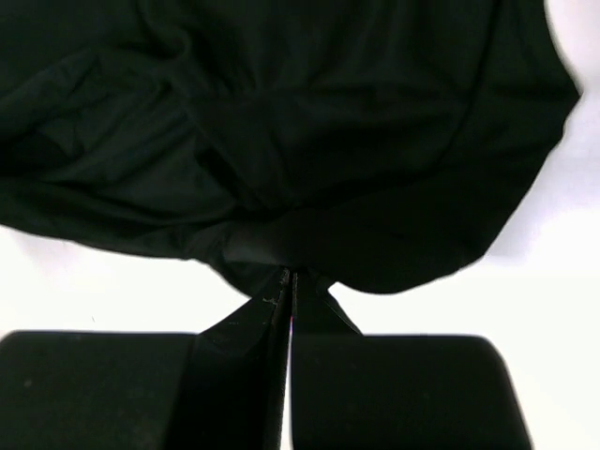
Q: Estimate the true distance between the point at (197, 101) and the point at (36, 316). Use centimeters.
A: 44.9 cm
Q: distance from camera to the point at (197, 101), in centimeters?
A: 25.6 cm
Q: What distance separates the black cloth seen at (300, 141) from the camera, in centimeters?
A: 24.0 cm
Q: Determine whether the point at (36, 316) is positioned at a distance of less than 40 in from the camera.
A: yes
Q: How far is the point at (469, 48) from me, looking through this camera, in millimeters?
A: 190 mm
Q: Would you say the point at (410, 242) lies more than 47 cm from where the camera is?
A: no
